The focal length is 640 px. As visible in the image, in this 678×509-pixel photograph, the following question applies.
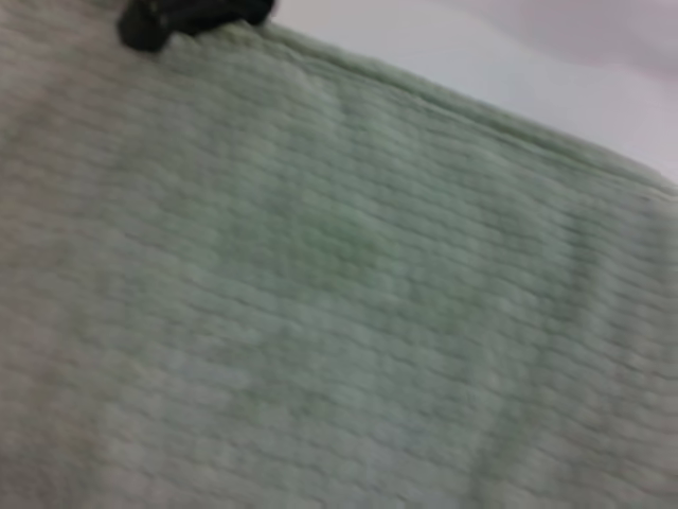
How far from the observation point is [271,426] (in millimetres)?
237

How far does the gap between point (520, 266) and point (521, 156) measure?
0.064 m

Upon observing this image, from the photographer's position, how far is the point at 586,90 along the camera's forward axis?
377mm

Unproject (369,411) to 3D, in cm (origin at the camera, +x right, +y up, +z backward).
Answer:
(1.4, -6.0, -25.1)

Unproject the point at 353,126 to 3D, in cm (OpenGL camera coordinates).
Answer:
(1.0, 6.3, -31.1)

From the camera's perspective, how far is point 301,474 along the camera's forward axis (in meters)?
0.232

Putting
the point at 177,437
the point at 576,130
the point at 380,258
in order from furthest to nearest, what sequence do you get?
1. the point at 576,130
2. the point at 380,258
3. the point at 177,437

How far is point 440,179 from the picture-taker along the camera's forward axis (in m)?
0.309

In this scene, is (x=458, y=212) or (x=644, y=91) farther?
(x=644, y=91)

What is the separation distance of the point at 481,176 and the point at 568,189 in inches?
1.88

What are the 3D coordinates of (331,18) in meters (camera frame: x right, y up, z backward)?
(-0.001, 0.130, -0.355)

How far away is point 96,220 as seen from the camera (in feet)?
0.833

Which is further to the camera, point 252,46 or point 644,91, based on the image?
point 644,91

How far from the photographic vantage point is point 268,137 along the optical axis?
29.5 centimetres

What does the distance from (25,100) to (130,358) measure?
0.122 m

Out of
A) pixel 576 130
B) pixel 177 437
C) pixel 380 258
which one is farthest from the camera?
pixel 576 130

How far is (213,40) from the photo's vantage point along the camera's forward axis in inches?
12.39

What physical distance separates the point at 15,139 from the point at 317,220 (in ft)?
0.413

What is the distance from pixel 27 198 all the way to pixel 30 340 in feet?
0.194

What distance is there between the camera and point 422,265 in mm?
284

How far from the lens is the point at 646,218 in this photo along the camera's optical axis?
0.333 meters

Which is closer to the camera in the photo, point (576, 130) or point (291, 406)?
point (291, 406)

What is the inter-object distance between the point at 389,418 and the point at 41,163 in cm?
17.0
